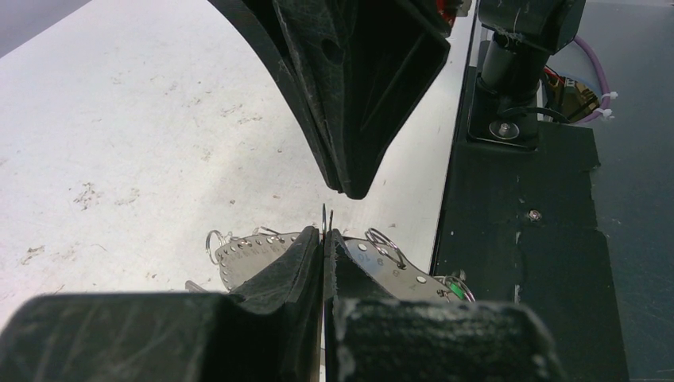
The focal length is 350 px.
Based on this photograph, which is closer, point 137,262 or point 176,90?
point 137,262

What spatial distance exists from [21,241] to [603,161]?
0.57m

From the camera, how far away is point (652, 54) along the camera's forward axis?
43.6cm

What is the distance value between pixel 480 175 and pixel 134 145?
0.38 m

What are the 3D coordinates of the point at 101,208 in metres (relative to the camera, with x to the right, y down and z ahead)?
(-0.236, 0.013, 0.344)

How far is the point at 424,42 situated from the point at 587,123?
334 mm

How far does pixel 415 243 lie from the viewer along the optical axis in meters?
0.30

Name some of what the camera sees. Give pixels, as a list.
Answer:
- keyring (253, 250)

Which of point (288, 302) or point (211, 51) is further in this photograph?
point (211, 51)

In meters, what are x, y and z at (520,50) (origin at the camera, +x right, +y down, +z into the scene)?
(0.190, -0.148, 0.348)

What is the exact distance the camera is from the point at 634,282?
263 mm

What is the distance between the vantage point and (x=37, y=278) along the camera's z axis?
0.30 m

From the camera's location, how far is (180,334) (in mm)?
31

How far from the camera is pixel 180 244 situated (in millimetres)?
312

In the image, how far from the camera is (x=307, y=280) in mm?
92

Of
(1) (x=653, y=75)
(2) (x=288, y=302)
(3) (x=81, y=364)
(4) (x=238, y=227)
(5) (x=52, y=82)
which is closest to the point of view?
(3) (x=81, y=364)

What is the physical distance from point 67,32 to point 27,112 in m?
0.22

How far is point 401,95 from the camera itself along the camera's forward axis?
152mm
